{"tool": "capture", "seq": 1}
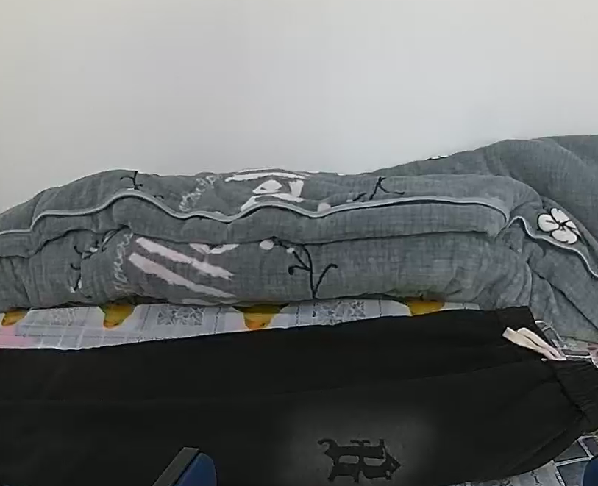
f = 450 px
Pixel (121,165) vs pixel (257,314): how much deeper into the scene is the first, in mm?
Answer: 336 mm
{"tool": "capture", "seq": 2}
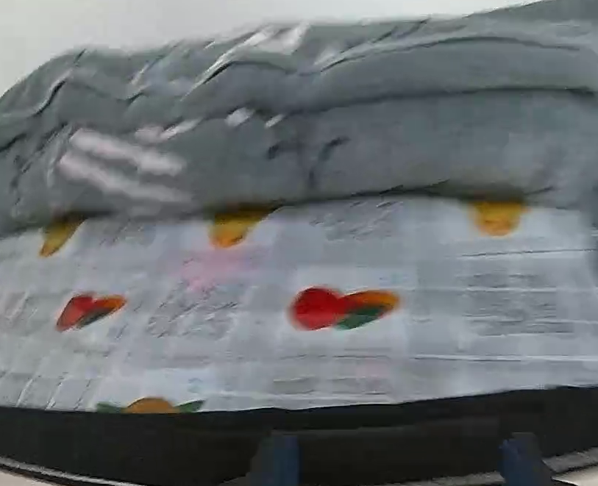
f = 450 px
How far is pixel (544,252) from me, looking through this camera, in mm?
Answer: 331 mm
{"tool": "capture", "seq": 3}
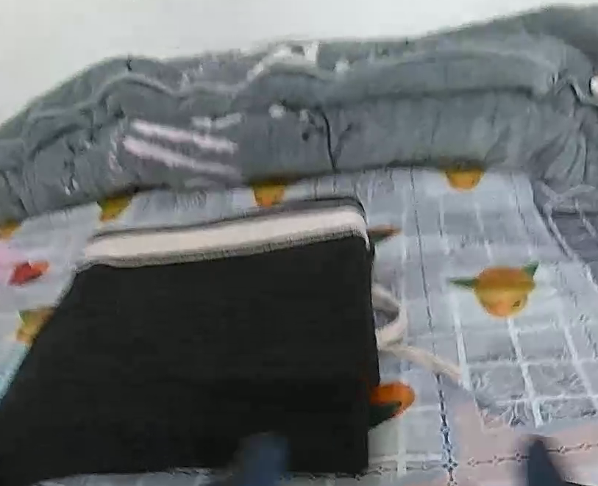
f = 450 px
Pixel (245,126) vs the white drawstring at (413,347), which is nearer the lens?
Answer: the white drawstring at (413,347)
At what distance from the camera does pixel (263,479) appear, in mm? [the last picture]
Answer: 86 mm
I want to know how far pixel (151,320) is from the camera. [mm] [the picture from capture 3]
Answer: 358 mm
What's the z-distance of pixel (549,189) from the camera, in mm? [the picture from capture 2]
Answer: 342 mm
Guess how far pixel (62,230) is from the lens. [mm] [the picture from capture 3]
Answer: 646 mm
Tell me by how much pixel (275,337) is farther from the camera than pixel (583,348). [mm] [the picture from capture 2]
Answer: 74 mm
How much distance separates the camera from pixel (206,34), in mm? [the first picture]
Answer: 913 mm
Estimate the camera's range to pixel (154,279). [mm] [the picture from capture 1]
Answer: 676 mm
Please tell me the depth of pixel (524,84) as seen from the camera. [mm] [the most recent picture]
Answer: 467 mm
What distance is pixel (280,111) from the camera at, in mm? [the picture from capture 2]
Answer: 392 mm
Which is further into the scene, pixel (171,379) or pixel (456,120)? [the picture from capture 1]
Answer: pixel (456,120)
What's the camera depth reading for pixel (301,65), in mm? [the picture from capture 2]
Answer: 394 mm
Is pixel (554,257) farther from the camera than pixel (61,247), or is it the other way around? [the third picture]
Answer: pixel (61,247)
